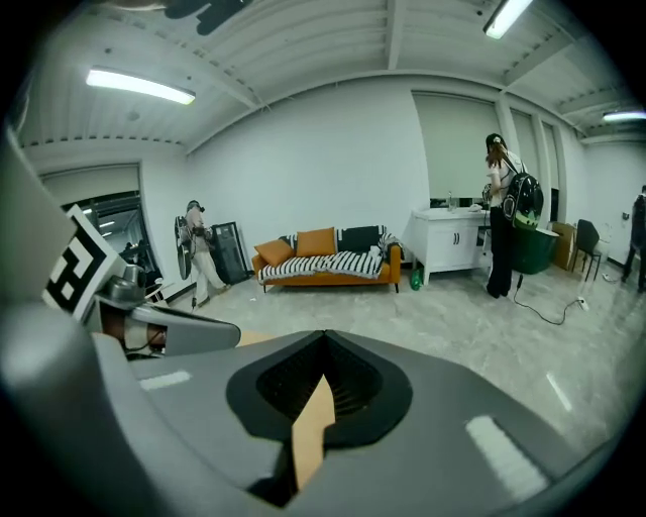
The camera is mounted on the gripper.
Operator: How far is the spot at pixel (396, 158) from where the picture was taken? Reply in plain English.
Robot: That's 1.56 m.
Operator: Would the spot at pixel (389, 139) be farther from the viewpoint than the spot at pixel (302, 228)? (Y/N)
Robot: N
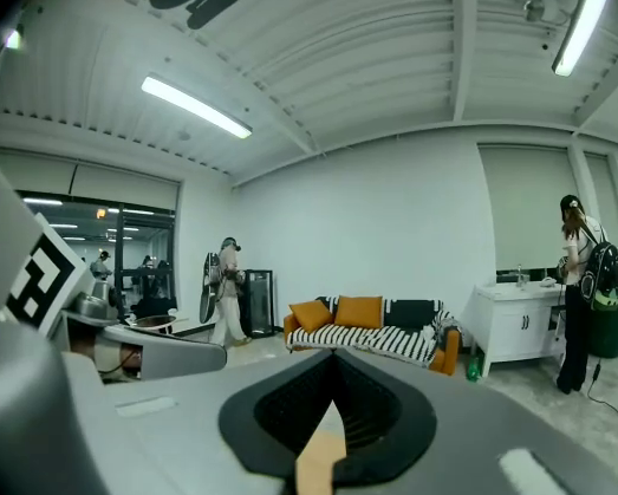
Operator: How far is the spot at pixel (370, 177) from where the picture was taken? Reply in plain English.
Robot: That's 2.07 m.
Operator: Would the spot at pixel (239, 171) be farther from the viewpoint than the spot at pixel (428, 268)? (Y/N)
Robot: Y
